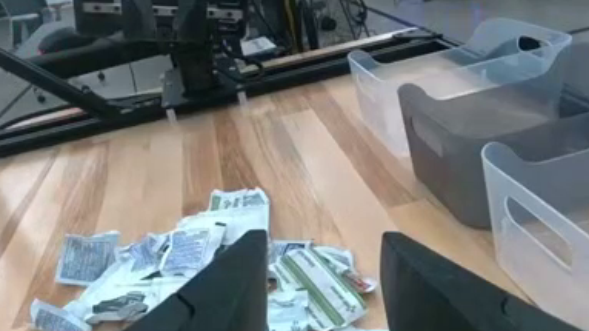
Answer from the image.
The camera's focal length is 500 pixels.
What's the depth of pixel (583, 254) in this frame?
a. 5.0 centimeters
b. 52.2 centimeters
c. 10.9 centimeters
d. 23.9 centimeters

d. 23.9 centimeters

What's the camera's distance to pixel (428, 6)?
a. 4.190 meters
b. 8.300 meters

a. 4.190 meters

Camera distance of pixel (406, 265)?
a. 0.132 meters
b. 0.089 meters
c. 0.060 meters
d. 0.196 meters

b. 0.089 meters

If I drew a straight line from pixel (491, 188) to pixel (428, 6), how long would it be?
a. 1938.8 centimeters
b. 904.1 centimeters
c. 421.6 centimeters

c. 421.6 centimeters

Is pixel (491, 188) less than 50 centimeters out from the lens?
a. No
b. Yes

b. Yes

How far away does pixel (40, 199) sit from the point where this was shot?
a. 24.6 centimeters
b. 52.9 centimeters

b. 52.9 centimeters

